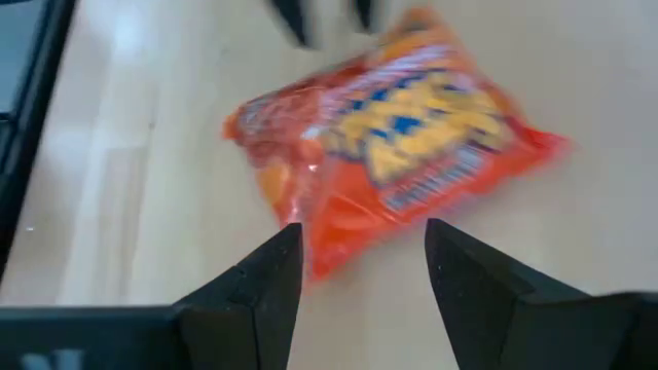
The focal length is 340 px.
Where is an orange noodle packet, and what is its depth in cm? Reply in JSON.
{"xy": [387, 139], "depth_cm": 15.5}
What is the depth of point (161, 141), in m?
0.217
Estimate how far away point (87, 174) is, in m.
0.218
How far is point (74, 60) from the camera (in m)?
0.252
